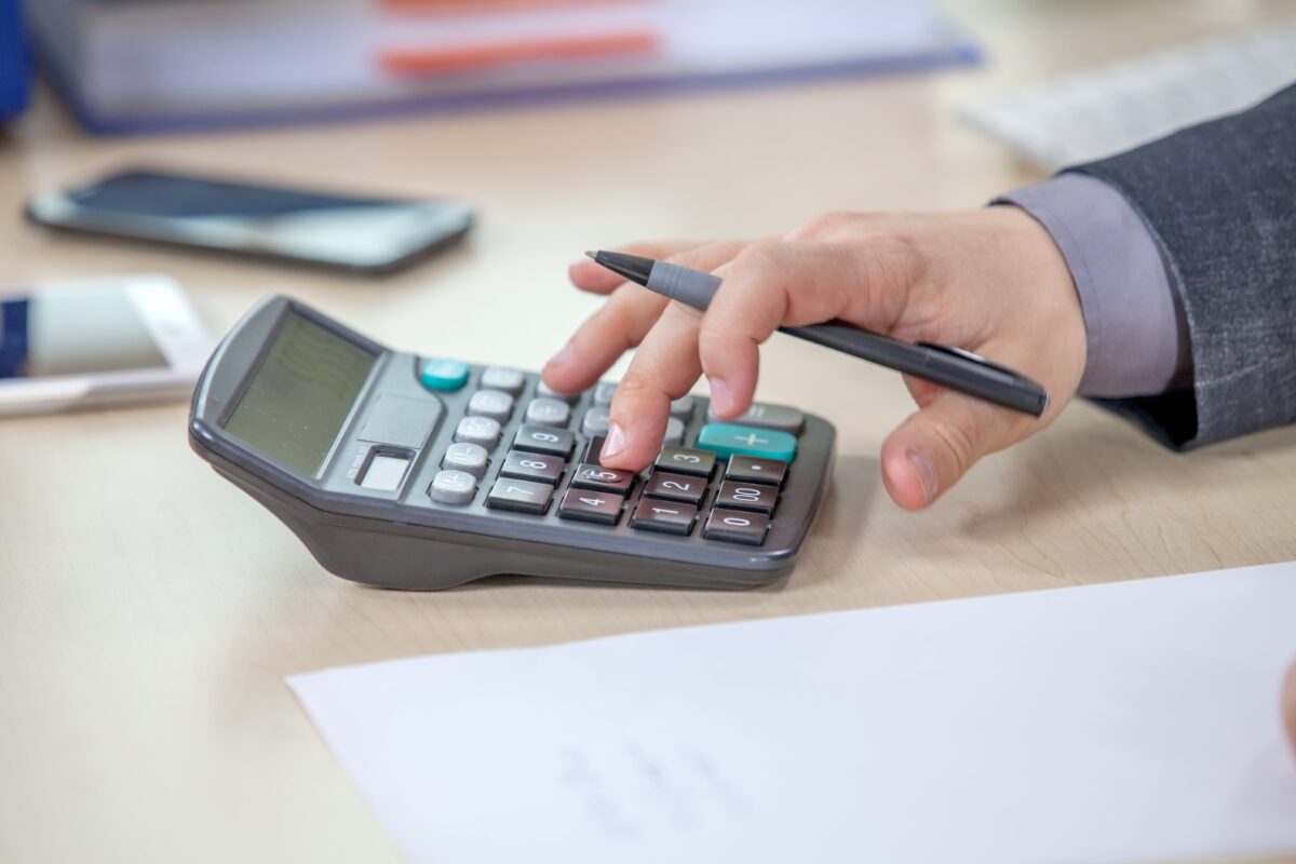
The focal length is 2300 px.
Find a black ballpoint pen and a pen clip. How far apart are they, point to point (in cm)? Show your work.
Black ballpoint pen: at (850, 337), depth ≈ 61.4 cm
Pen clip: at (968, 356), depth ≈ 62.0 cm
Difference in the image plane ≈ 3.3 cm
Depth difference = 62.0 - 61.4 = 0.6 cm
Distance = √(difference in the image plane² + depth difference²) = √(3.3² + 0.6²) = 3.4 cm
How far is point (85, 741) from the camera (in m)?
0.543
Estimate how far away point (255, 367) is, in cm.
60.9
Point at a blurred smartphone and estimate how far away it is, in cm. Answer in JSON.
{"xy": [257, 220], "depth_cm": 83.2}
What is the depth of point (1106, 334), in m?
0.653
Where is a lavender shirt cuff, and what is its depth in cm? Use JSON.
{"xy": [1110, 283], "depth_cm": 65.5}
